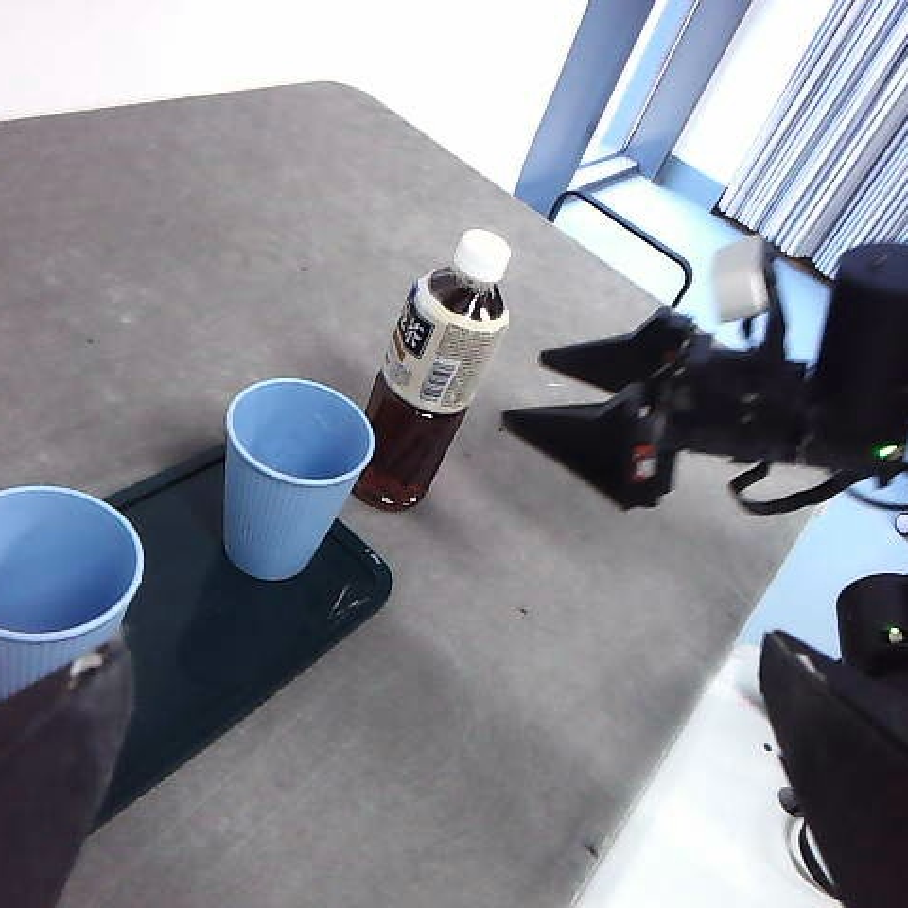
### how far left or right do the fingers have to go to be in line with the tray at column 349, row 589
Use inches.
Should be 2.6 in to the left.

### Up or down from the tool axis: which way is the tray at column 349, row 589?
It's down.

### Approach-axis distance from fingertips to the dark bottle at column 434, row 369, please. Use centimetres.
42.1 cm in the pointing direction.

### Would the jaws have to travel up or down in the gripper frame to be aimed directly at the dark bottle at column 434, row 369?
Shift down.

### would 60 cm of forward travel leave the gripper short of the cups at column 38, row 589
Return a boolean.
False

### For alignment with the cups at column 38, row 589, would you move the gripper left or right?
Should be left.

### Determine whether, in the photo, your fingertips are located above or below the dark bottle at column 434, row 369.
In the photo, the fingertips are below the dark bottle at column 434, row 369.

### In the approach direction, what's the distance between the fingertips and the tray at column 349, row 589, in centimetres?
Approximately 39.2 cm.

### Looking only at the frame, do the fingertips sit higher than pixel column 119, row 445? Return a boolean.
False.

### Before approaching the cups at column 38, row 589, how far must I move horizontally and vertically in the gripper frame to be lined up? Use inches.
You'd move 8.0 in to the left and 5.5 in down.

